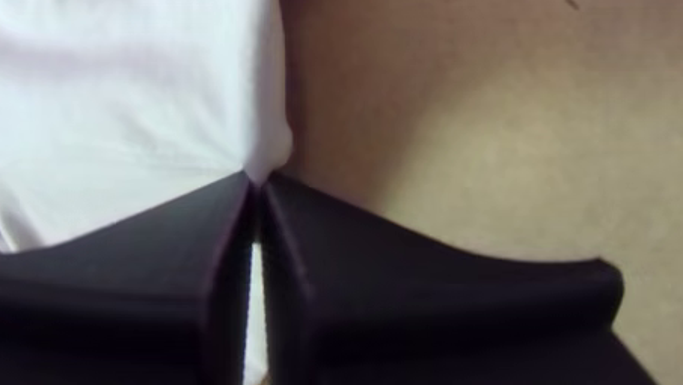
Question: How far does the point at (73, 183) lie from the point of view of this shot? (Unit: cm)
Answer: Around 17 cm.

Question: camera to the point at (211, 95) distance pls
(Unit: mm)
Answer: Around 135 mm.

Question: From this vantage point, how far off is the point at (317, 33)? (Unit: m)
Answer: Around 0.13 m.

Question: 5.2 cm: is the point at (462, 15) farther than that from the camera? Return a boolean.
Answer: True

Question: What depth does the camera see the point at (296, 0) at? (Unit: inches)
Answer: Around 5 in.

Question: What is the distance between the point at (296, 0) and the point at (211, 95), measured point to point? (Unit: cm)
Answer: Around 3 cm.

